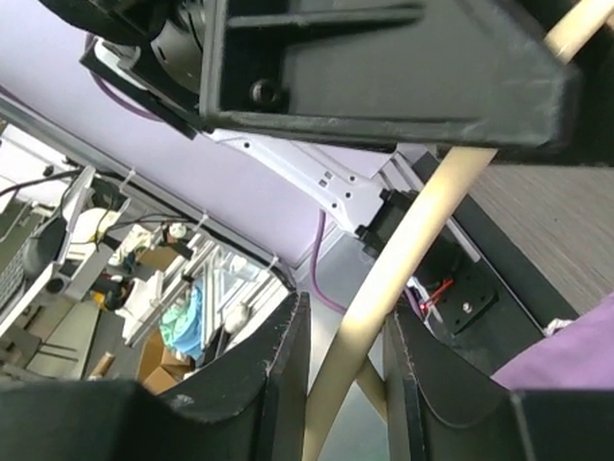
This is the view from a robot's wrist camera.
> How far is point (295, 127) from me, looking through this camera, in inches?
Its depth is about 4.7 in.
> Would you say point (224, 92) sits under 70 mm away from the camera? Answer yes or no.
No
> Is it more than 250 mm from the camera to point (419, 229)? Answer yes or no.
No
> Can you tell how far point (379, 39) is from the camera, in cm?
Depth: 10.2 cm.
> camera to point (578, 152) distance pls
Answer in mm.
127 mm.
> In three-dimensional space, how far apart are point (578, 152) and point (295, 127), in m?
My estimate is 0.071 m.
